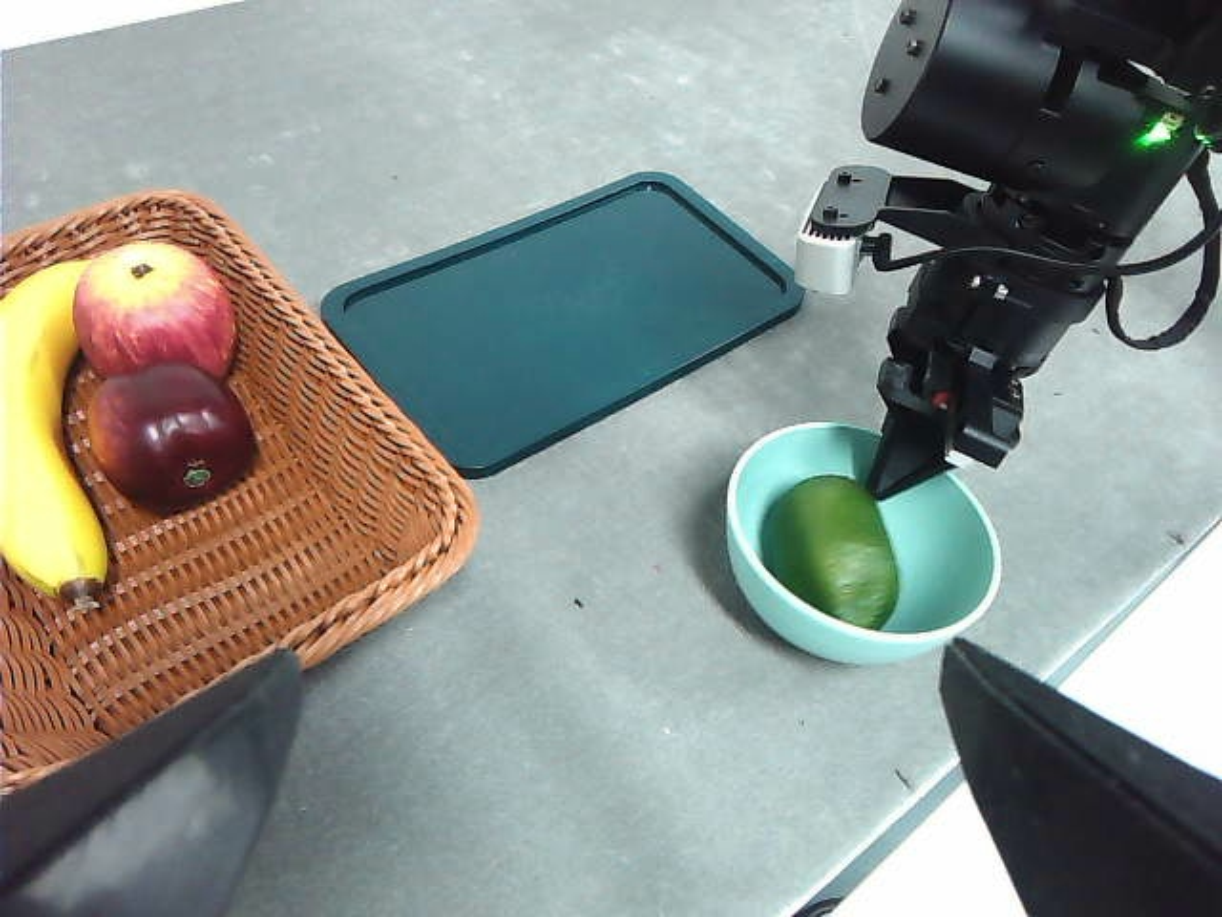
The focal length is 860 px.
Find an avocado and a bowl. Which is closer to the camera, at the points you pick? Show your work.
Avocado: pixel (833, 549), depth ≈ 38.5 cm
Bowl: pixel (804, 608), depth ≈ 34.8 cm
Compare the depths: 34.8 < 38.5
Answer: bowl
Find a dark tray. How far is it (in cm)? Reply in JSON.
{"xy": [568, 312], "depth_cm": 51.7}
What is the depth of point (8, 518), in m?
0.349
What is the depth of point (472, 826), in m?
0.336
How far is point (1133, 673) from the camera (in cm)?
40.8
